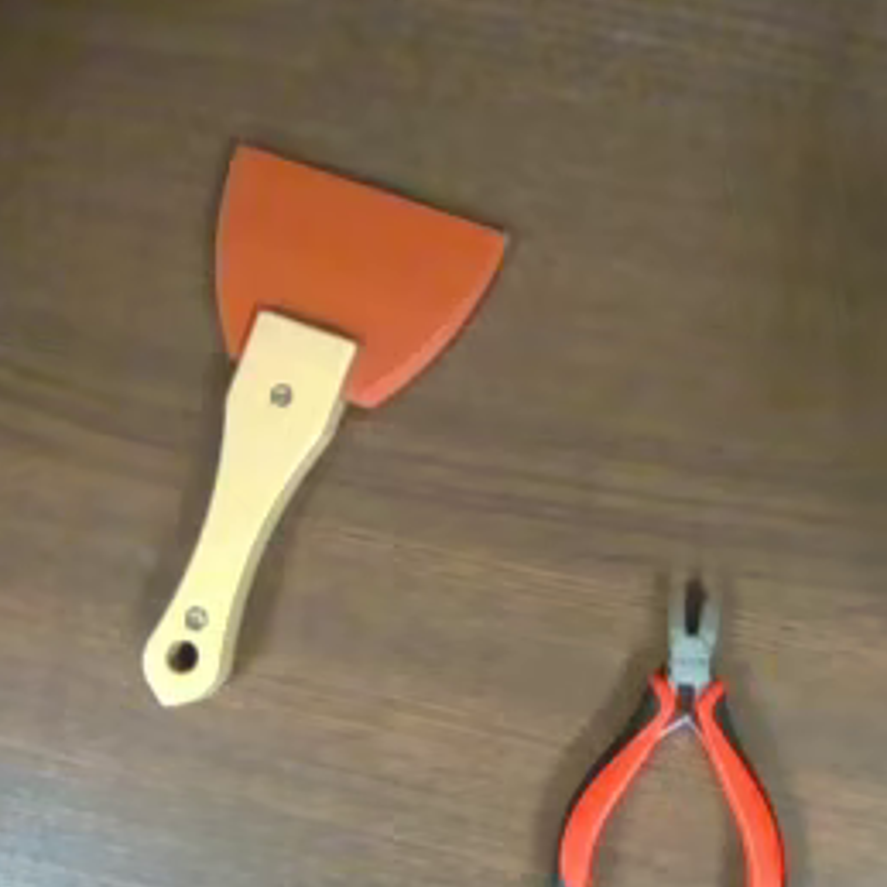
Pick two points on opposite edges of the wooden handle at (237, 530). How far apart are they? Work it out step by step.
True span ≈ 12.7 cm
Endpoints: (175, 703), (312, 326)
Apparent span = √((312 − 175)² + (703 − 326)²) = 401 px
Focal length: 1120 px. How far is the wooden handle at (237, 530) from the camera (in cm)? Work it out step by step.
Depth = focal length × true span ÷ apparent span = 1120 × 12.7 ÷ 401 = 35.5 cm
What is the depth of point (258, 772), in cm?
36.3
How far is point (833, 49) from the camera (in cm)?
36.9
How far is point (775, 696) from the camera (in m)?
0.351
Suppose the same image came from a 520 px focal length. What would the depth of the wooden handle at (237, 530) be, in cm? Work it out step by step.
Depth = focal length × true span ÷ apparent span = 520 × 12.7 ÷ 401 = 16.5 cm
